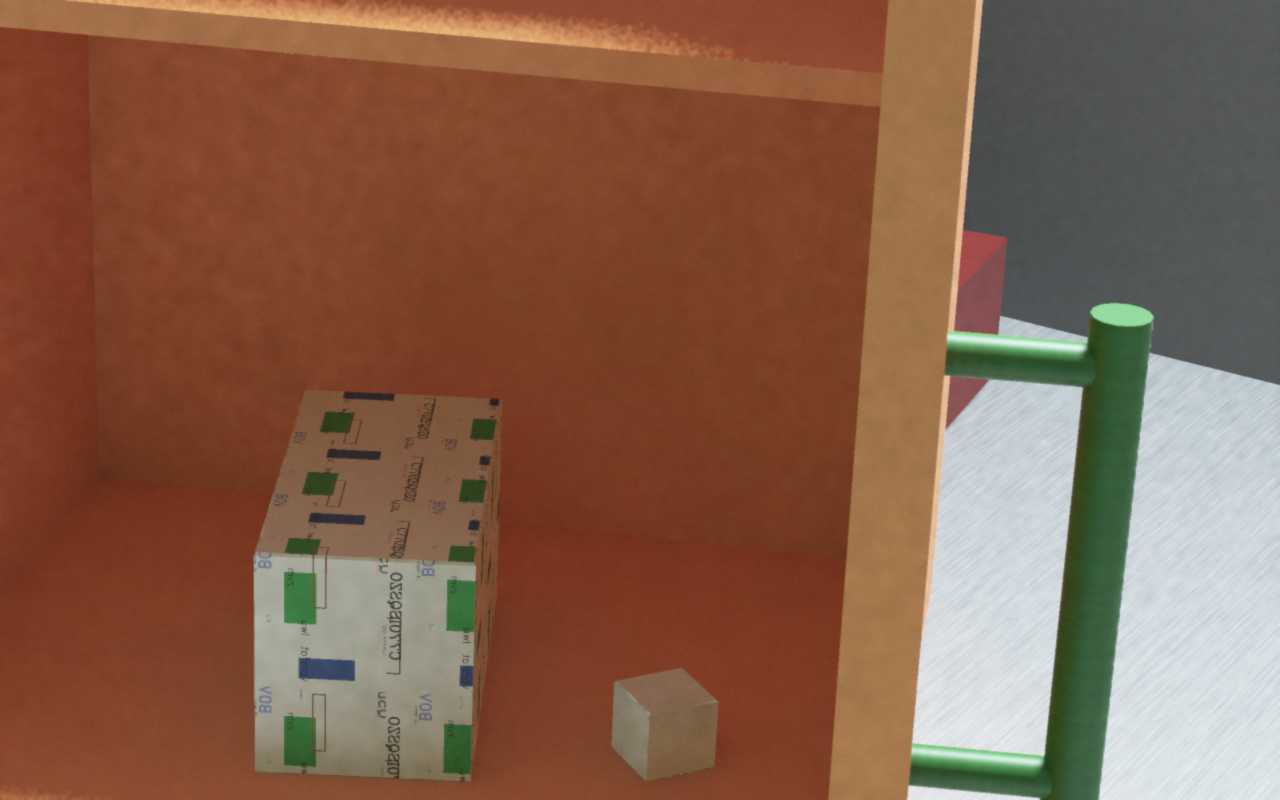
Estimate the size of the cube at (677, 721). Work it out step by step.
Actual size ≈ 3.6 cm
Edge pixels: (612, 735), (717, 714)
Size in the image = √((717 − 612)² + (735 − 714)²) = 107 px
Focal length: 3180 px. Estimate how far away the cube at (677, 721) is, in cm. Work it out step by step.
Distance = focal length × actual size ÷ size in the image = 3180 × 3.6 ÷ 107 = 107.0 cm
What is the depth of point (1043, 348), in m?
0.56
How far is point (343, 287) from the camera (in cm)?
116.9
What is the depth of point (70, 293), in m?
1.16
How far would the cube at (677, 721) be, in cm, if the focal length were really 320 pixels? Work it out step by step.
Distance = focal length × actual size ÷ size in the image = 320 × 3.6 ÷ 107 = 10.8 cm
